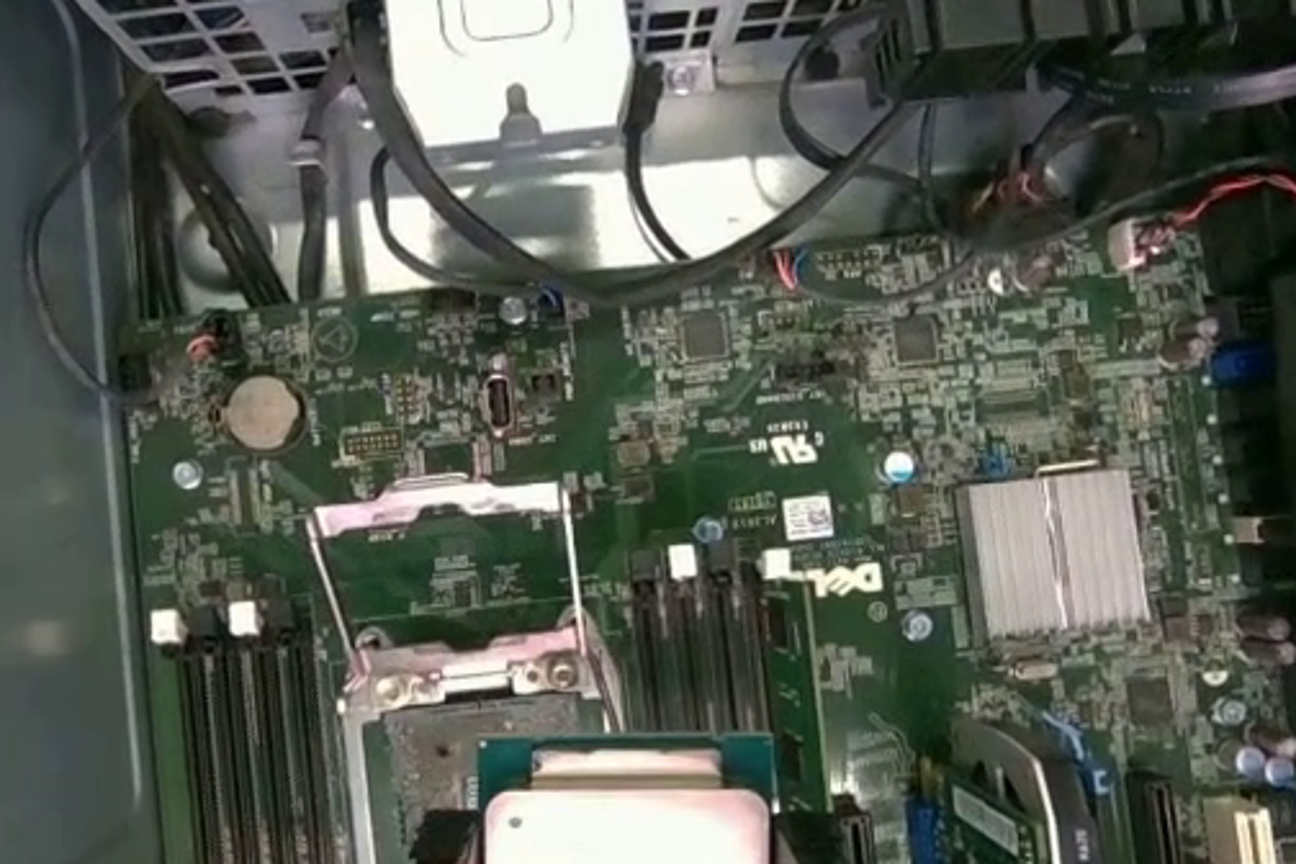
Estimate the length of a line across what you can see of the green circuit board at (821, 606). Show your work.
Physical span ≈ 29.3 cm
Edges: (152, 650), (1240, 580)
Apparent span = √((1240 - 152)² + (650 - 580)²) = 1090 px
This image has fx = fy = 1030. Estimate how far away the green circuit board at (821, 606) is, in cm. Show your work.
Depth = focal length · physical span / apparent span = 1030 · 29.3 / 1090 = 27.7 cm
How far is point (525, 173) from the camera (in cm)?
29.9
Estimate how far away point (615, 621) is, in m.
0.28
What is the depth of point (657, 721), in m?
0.27
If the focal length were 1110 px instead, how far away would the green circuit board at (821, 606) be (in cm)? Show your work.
Depth = focal length · physical span / apparent span = 1110 · 29.3 / 1090 = 29.8 cm
